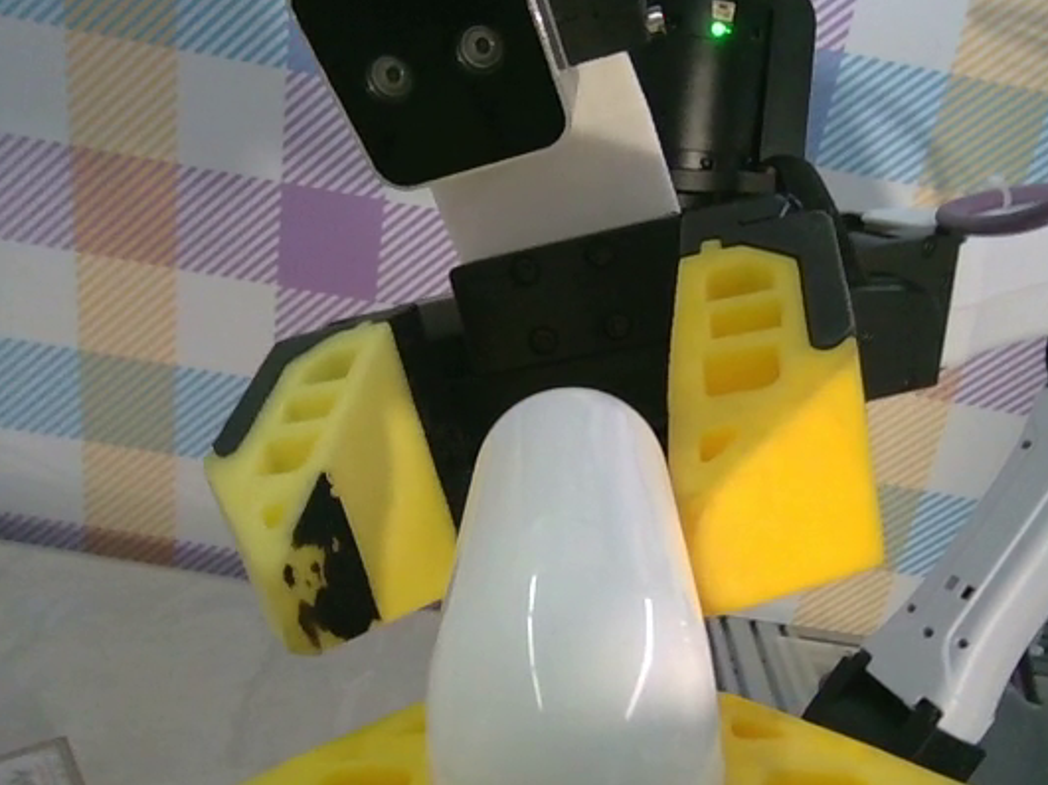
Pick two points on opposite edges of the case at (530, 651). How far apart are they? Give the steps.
Physical size ≈ 2.2 cm
Endpoints: (434, 651), (708, 651)
Size in pixels = 708 - 434 = 274 px
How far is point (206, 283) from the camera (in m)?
0.680
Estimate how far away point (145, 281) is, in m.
0.679
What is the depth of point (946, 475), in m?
0.729
